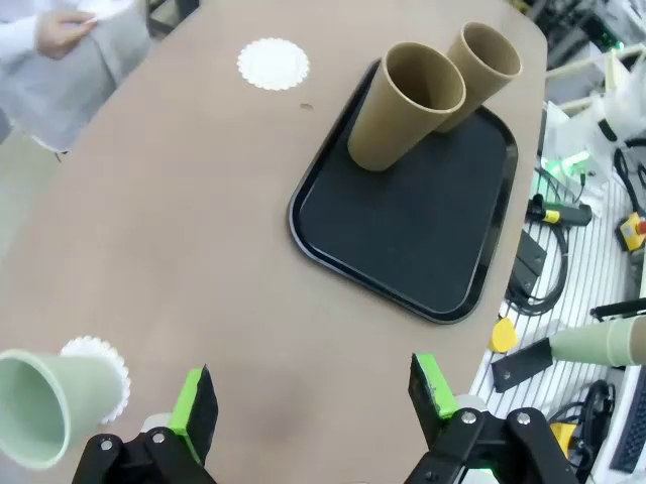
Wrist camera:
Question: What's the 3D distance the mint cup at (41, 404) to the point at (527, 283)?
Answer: roughly 75.2cm

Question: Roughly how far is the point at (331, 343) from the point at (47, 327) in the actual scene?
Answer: roughly 32.4cm

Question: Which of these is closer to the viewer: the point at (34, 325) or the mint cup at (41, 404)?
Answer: the mint cup at (41, 404)

